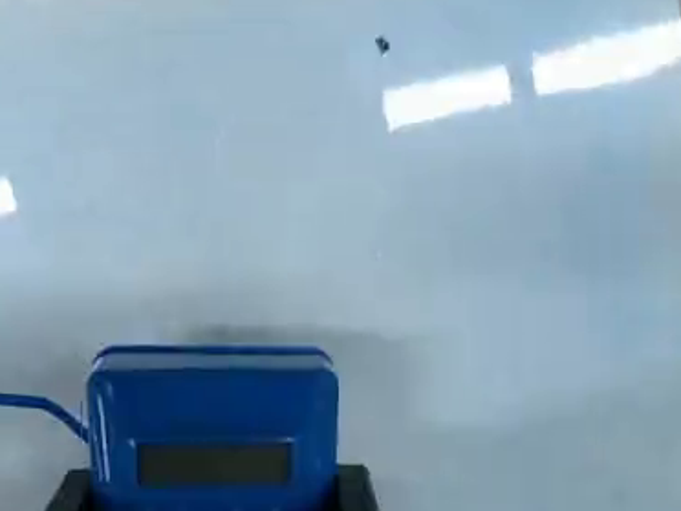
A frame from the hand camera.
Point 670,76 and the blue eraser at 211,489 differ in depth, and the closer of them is the blue eraser at 211,489.
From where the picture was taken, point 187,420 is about 138 millimetres away.
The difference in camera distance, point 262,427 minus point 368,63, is -45 millimetres.
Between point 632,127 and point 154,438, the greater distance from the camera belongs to point 632,127.
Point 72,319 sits 185 millimetres from the camera.
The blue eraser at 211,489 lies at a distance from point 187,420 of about 14 millimetres.
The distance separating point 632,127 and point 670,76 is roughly 16 millimetres.
